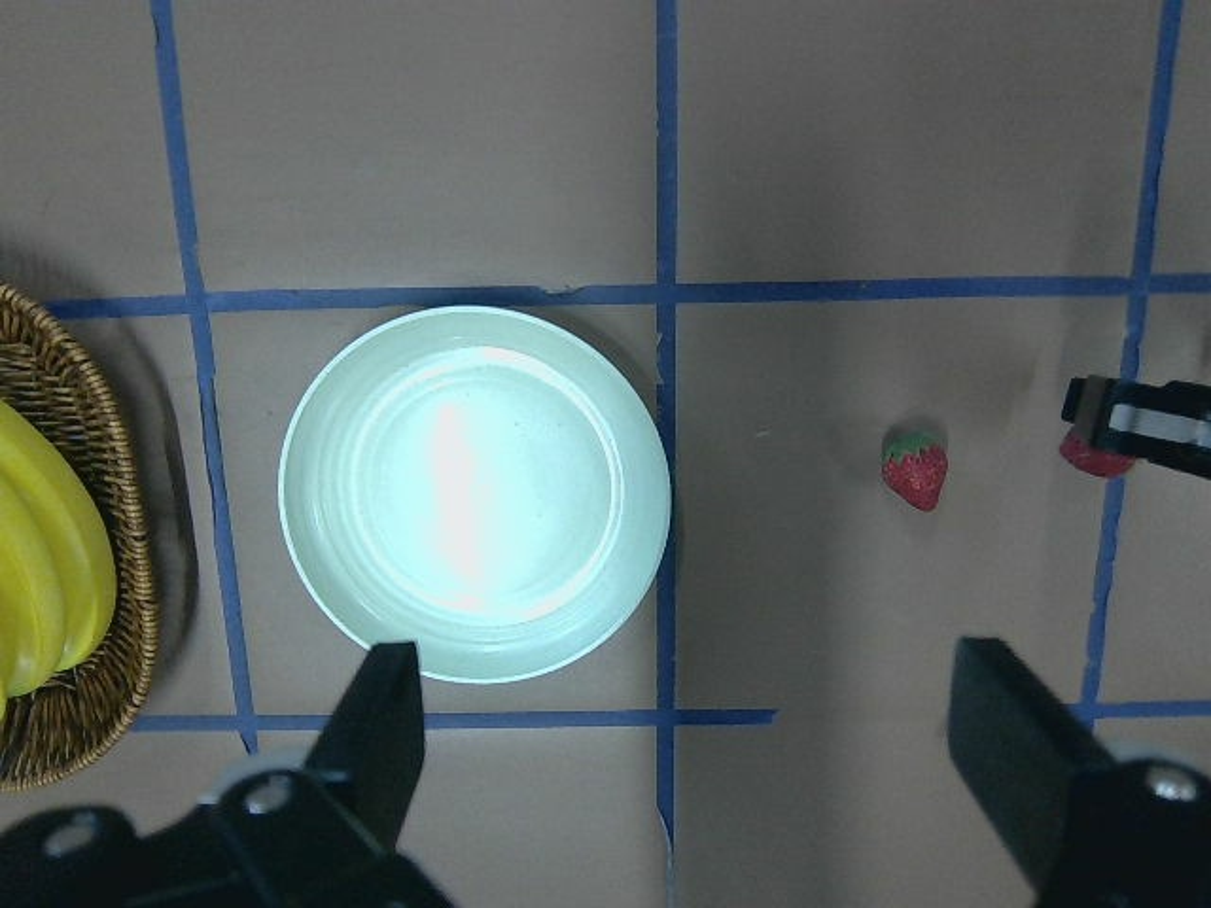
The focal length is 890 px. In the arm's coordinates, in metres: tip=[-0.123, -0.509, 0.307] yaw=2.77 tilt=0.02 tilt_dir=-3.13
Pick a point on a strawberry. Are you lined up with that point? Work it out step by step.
Strawberry: pixel (914, 458)
Where the gripper would land: (647, 413)
Gap right in the picture ≈ 0.131 m
Gap up in the picture ≈ -0.023 m
Picture right, in the arm's axes = (cos(yaw), sin(yaw)) = (cos(2.77), sin(2.77)) = (-0.932, 0.363)
Picture up, in the arm's axes = (-sin(yaw), cos(yaw)) = (-0.363, -0.932)
Move = gap right × picture right + gap up × picture up = 0.131 × (-0.932, 0.363) + (-0.023) × (-0.363, -0.932) = (-0.114, 0.069) m
New position = tip + move = (-0.123, -0.509) + (-0.114, 0.069) = (-0.237, -0.440) m
Distance to move = √((-0.114)² + 0.069²) = 0.133 m
Lined up (within 0.02 m)? 0.133 ≥ 0.02, so no
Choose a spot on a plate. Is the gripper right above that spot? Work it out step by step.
Plate: pixel (473, 477)
Where the gripper would land: (647, 413)
Gap right in the picture ≈ -0.092 m
Gap up in the picture ≈ -0.035 m
Picture right, in the arm's axes = (cos(yaw), sin(yaw)) = (cos(2.77), sin(2.77)) = (-0.932, 0.363)
Picture up, in the arm's axes = (-sin(yaw), cos(yaw)) = (-0.363, -0.932)
Move = gap right × picture right + gap up × picture up = -0.092 × (-0.932, 0.363) + (-0.035) × (-0.363, -0.932) = (0.098, -0.001) m
New position = tip + move = (-0.123, -0.509) + (0.098, -0.001) = (-0.025, -0.510) m
Distance to move = √(0.098² + (-0.001)²) = 0.098 m
Lined up (within 0.02 m)? 0.098 ≥ 0.02, so no
